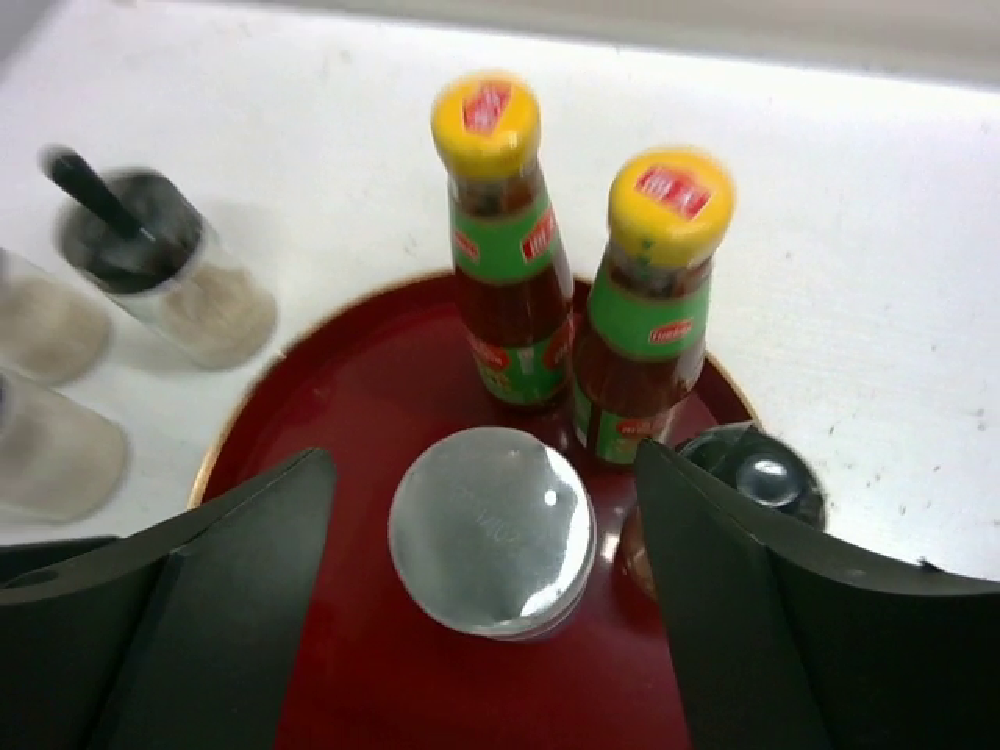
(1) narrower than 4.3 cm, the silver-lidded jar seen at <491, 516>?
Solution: nope
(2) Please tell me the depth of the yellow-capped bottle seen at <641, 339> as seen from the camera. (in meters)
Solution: 0.203 m
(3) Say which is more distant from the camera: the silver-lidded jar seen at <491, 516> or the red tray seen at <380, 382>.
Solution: the red tray
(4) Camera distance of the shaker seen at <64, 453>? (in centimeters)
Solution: 31.7 cm
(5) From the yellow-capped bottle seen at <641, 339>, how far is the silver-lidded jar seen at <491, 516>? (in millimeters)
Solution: 77 mm
